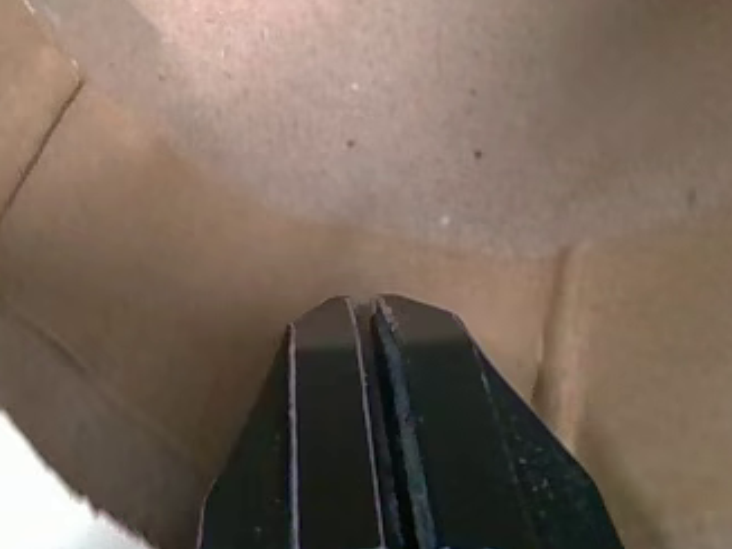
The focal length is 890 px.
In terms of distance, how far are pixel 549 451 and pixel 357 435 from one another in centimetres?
1.5

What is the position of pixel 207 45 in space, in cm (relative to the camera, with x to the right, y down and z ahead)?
(-2.1, -2.9, 11.2)

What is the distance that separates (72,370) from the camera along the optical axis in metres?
0.092

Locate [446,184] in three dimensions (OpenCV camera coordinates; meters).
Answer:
(0.010, -0.011, 0.112)

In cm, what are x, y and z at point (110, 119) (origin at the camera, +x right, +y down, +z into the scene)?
(-3.2, -2.0, 10.9)

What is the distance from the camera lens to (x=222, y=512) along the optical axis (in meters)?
0.066

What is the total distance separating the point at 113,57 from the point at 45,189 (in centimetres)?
2.1

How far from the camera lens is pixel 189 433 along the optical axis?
94 mm

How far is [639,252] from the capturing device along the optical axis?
0.107m

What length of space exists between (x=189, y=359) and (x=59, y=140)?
33 millimetres

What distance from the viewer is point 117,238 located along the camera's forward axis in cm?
10.1

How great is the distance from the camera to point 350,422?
0.072 meters

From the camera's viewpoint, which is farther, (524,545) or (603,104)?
(603,104)

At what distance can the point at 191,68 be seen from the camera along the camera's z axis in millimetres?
111

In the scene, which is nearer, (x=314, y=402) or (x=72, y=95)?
(x=314, y=402)

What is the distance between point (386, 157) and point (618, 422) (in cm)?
4.2

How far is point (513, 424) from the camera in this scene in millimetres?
74

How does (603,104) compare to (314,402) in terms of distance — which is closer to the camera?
(314,402)

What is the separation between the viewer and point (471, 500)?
66mm
